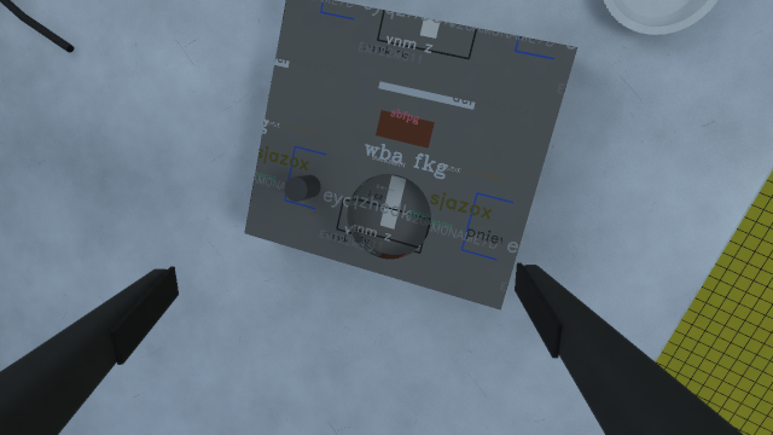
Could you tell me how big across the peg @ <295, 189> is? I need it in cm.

1.4 centimeters

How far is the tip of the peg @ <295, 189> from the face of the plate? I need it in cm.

2.2 centimeters

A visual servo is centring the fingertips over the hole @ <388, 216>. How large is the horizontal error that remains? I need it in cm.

2.2 centimeters

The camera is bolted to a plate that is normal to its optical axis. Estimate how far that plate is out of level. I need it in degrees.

16 deg

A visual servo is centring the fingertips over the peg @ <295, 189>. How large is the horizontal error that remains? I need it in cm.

7.4 centimeters

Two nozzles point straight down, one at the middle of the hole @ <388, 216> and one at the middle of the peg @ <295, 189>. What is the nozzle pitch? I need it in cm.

5.3 centimeters

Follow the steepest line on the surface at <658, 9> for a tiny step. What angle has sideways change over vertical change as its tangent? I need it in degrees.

90 deg

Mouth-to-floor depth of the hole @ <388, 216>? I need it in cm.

1.2 centimeters

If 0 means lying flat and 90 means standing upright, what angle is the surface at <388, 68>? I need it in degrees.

0 deg

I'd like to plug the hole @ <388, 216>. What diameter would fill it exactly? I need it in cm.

5.2 centimeters

